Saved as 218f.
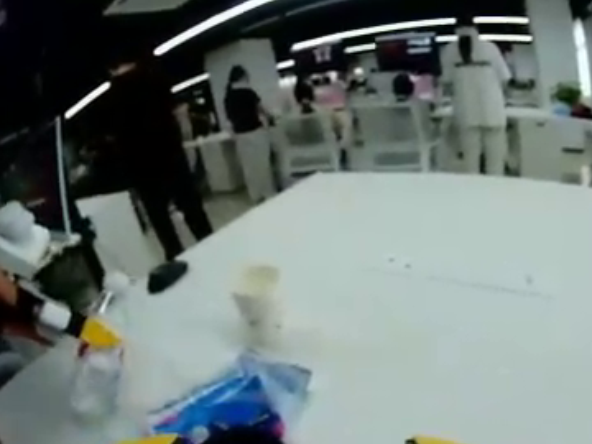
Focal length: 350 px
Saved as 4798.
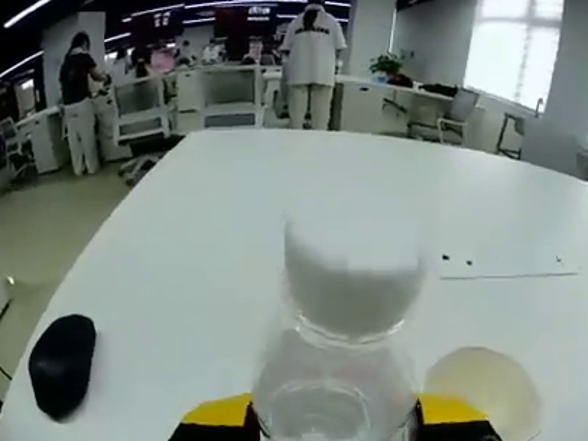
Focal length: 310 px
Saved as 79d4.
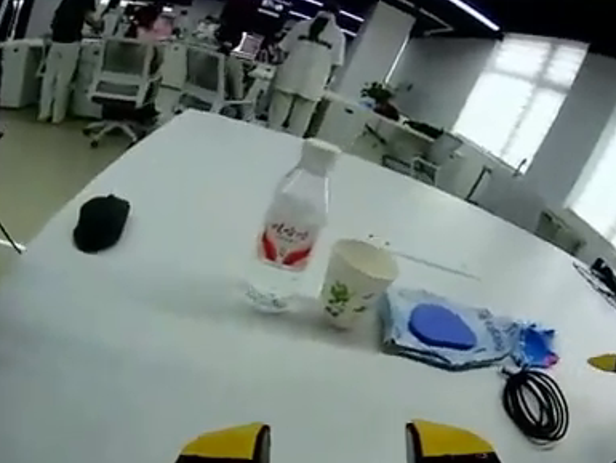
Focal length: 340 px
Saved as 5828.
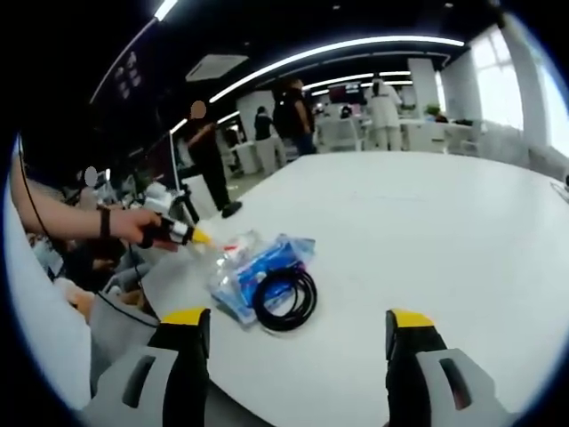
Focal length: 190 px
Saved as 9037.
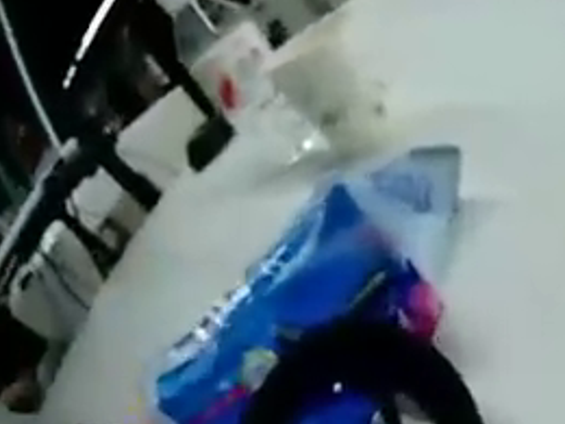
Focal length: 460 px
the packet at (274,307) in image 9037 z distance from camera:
0.6 feet
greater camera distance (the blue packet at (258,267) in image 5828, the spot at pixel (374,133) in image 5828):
the spot at pixel (374,133) in image 5828
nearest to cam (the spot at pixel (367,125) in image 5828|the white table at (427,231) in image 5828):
the white table at (427,231) in image 5828
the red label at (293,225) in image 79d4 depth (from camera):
1.0 feet
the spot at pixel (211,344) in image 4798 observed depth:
0.8 feet
